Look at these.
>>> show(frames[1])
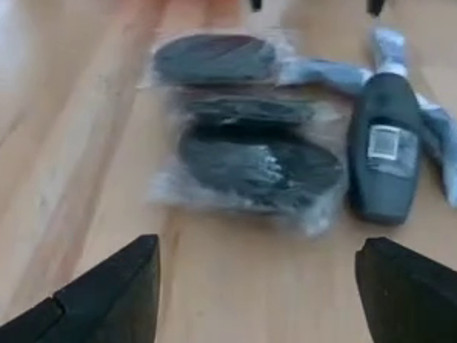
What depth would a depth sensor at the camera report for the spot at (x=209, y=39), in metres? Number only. 0.405
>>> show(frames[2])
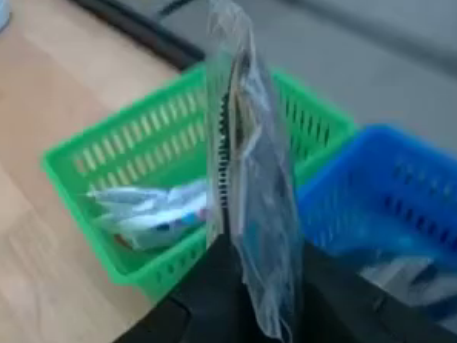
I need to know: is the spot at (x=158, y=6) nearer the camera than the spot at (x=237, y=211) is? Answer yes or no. no
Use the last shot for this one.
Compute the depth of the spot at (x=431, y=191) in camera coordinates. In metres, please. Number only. 0.270
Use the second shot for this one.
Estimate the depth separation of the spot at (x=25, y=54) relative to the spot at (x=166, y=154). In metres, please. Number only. 0.151
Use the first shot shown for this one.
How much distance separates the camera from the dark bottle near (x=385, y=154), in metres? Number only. 0.297
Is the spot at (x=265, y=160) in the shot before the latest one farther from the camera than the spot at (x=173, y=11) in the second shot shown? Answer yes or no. no
